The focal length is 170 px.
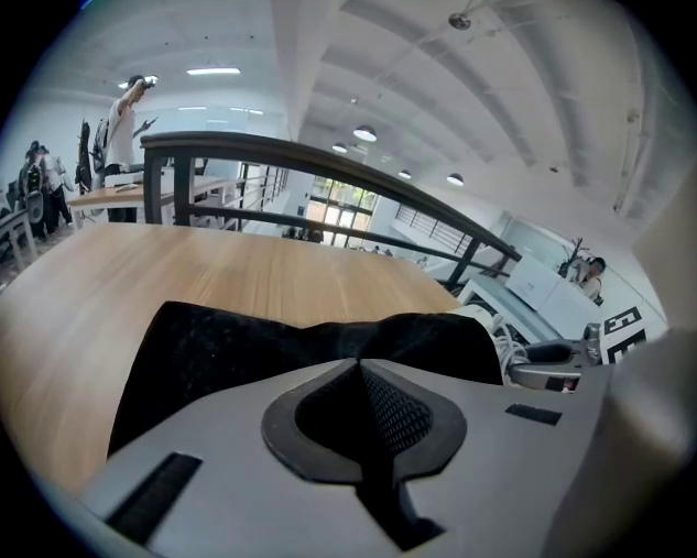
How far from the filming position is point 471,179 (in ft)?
14.42

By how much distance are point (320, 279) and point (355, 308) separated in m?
0.10

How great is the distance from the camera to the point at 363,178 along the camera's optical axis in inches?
19.72

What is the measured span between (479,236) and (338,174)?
0.88m

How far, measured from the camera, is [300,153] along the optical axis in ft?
1.34

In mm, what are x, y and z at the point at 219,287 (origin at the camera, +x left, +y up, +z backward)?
(202, -14, -227)

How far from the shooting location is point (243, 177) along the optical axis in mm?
1346

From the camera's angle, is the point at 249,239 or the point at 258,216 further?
the point at 258,216

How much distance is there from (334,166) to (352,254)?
0.925 ft

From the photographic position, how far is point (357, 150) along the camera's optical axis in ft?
17.79

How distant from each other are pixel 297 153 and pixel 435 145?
6.38m

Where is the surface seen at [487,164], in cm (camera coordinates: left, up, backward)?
(-451.4, 378.0, -380.5)

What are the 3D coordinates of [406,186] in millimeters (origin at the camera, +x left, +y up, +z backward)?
(-216, 347, -556)

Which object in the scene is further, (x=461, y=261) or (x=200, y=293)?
(x=461, y=261)

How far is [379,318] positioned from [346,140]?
277.27 inches

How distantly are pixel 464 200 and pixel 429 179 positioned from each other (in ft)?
5.49

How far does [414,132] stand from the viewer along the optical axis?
4.06 metres

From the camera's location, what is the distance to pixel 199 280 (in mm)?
224

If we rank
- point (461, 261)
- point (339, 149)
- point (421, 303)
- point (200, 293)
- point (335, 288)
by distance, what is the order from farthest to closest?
point (339, 149) → point (461, 261) → point (421, 303) → point (335, 288) → point (200, 293)

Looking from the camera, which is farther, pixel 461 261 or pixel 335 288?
pixel 461 261

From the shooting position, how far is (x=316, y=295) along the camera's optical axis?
28.8 centimetres

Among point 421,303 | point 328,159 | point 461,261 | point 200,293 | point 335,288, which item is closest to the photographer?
point 200,293

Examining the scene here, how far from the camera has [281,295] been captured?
0.856 feet
